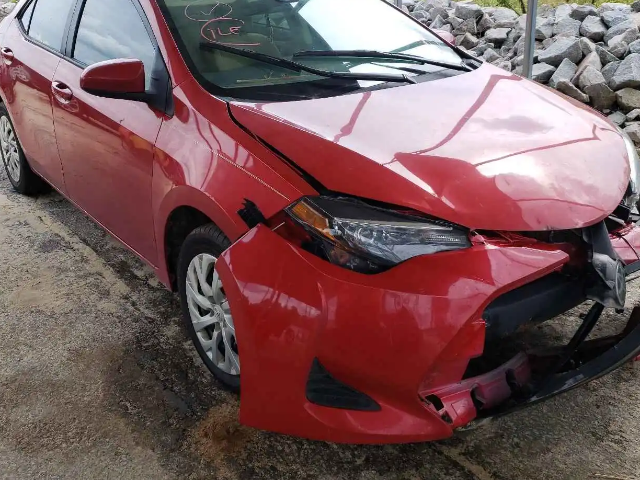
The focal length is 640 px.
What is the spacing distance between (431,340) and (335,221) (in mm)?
417

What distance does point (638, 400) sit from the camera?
2375 mm

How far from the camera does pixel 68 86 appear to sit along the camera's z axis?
3089 mm

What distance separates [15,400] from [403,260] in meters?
1.68

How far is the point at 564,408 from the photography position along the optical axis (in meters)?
2.34

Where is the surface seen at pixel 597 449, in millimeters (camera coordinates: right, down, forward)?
(924, 698, 2152)

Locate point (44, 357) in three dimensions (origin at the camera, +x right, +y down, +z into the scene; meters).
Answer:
(-1.18, 0.51, 2.73)

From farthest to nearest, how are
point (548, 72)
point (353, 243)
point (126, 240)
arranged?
point (548, 72)
point (126, 240)
point (353, 243)

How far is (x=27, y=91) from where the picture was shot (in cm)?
362

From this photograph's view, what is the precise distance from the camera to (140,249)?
284cm

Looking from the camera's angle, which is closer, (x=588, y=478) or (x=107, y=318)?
(x=588, y=478)

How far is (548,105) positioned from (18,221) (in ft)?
10.9

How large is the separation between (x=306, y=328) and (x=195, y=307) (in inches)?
31.5

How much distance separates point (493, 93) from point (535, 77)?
380 centimetres

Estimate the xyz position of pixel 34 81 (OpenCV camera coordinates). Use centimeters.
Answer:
(-159, -88, 351)

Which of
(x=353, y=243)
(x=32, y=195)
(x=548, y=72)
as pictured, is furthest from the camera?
(x=548, y=72)

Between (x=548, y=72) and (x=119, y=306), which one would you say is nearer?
(x=119, y=306)

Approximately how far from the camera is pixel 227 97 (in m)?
2.32

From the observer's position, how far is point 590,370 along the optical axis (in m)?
1.82

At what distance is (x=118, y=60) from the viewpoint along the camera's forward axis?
241 cm

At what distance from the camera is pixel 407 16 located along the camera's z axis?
131 inches

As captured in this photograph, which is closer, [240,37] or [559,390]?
[559,390]

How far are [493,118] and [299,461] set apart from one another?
136 centimetres
